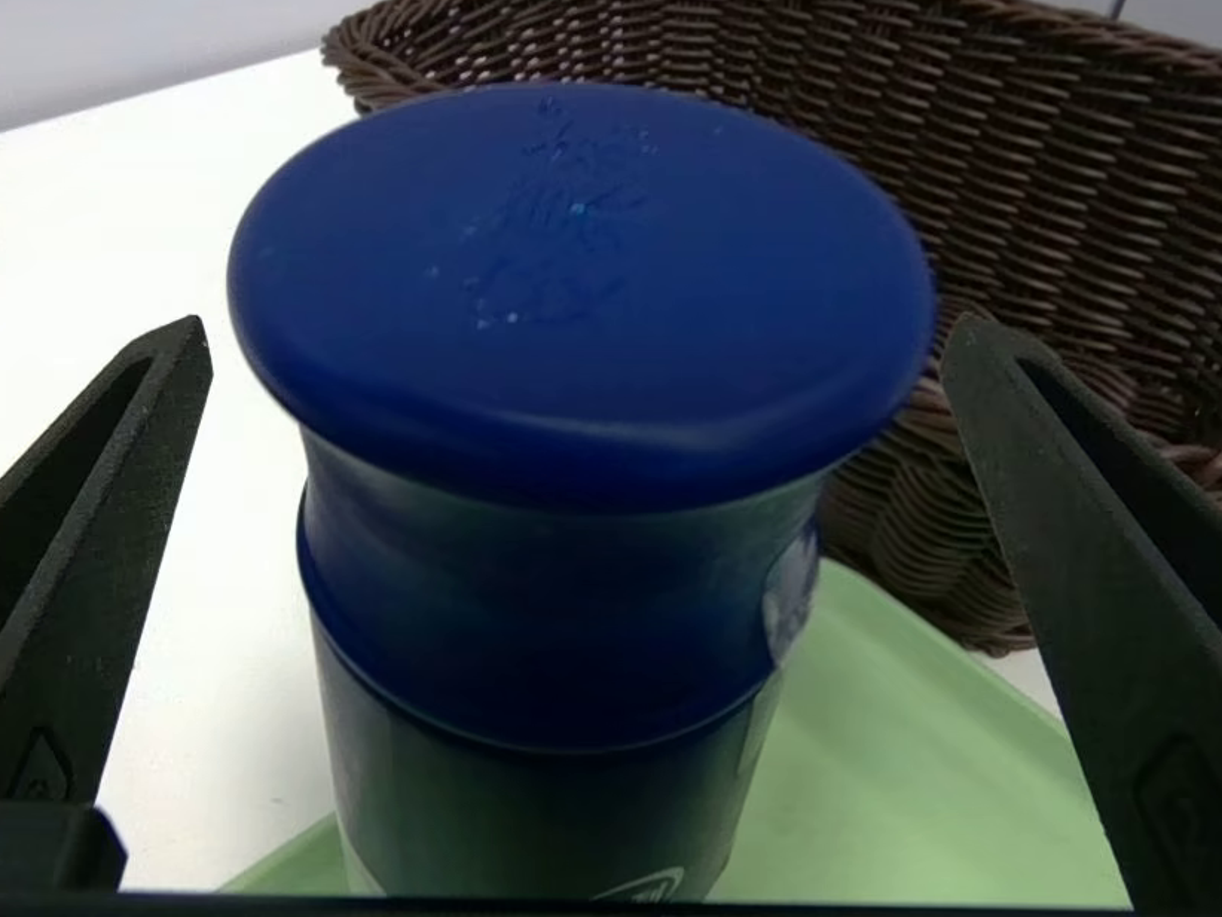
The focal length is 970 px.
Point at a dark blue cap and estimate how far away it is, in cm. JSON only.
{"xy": [583, 287], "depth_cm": 6.1}
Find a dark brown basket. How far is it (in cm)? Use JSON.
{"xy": [1158, 190], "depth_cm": 29.7}
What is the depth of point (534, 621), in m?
0.07
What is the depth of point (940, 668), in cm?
23.6
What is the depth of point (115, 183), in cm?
44.8
